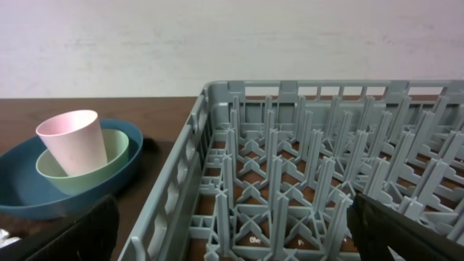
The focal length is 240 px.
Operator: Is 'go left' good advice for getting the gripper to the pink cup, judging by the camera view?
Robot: yes
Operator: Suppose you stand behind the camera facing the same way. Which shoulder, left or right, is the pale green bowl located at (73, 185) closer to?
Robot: left
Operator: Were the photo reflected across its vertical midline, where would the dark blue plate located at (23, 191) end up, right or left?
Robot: right
